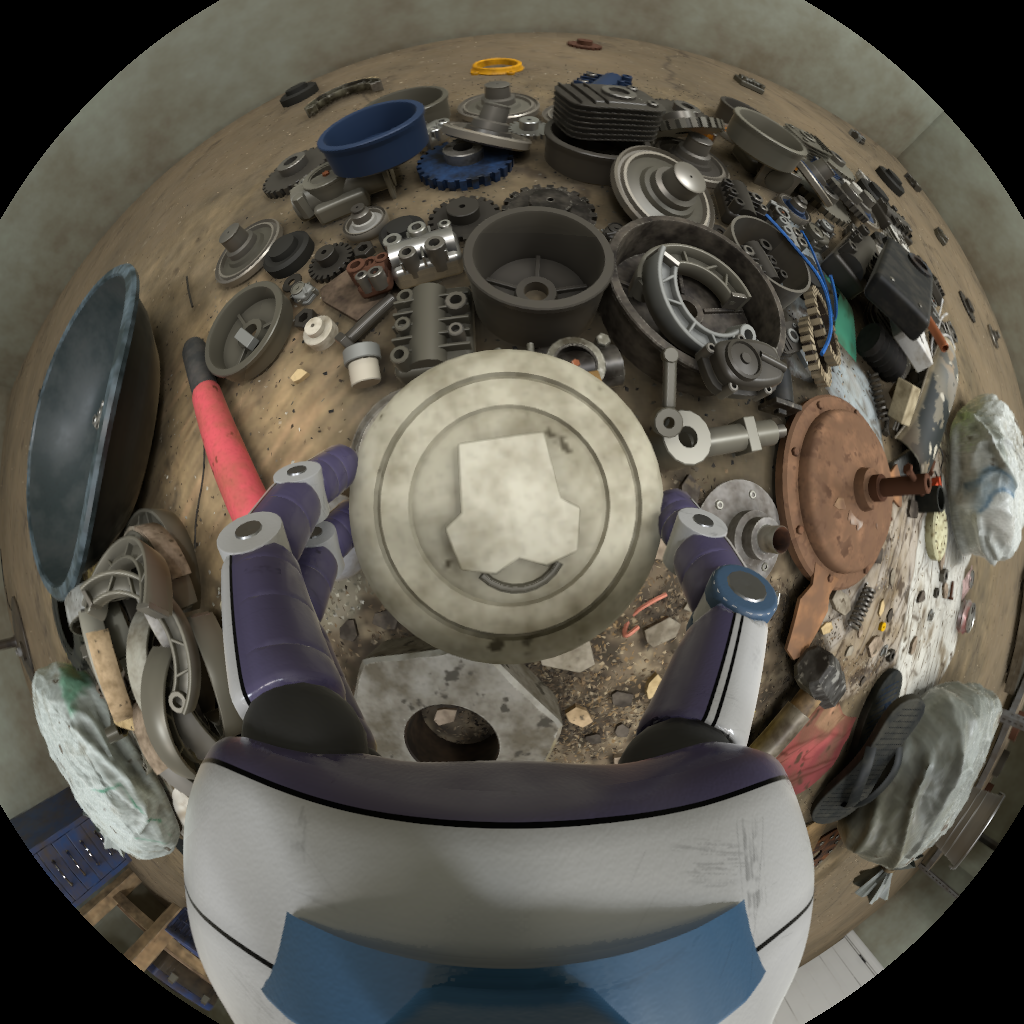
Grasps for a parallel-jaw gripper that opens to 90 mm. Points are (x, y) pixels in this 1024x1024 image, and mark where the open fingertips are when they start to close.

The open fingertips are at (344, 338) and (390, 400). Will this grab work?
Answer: No

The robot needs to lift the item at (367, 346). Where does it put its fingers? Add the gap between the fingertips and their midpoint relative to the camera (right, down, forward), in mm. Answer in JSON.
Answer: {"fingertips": [[345, 396], [396, 344]], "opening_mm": 58, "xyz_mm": [-111, -112, 249]}

